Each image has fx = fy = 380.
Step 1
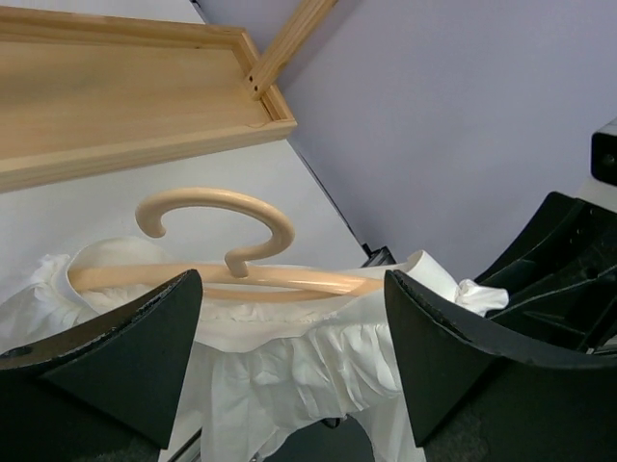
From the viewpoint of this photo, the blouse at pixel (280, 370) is 27 centimeters away.
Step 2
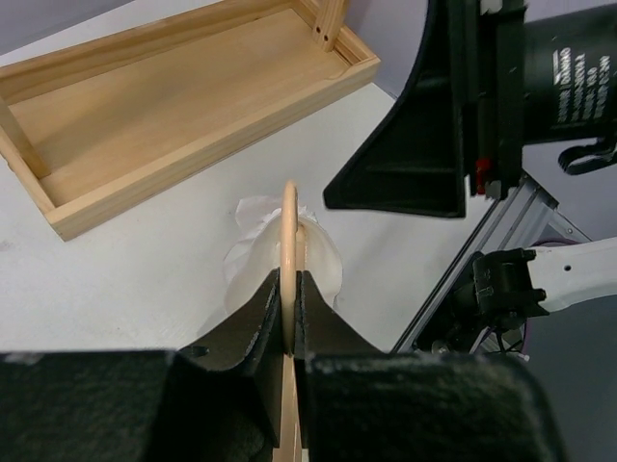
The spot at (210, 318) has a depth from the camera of 47 centimeters.
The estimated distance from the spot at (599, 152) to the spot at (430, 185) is 8 centimeters.
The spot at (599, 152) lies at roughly 18 centimeters from the camera.
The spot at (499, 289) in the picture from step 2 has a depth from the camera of 43 centimeters.
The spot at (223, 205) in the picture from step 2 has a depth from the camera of 54 centimeters.
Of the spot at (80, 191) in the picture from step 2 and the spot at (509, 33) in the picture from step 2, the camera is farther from the spot at (80, 191) in the picture from step 2.
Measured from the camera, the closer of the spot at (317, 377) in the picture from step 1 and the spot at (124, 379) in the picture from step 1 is the spot at (124, 379) in the picture from step 1.
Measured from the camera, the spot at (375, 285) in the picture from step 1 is 21 centimeters away.
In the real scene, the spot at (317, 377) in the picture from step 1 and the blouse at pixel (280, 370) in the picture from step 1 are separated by 3 centimeters, point to point.
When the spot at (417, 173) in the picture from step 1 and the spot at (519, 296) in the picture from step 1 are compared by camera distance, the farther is the spot at (417, 173) in the picture from step 1.
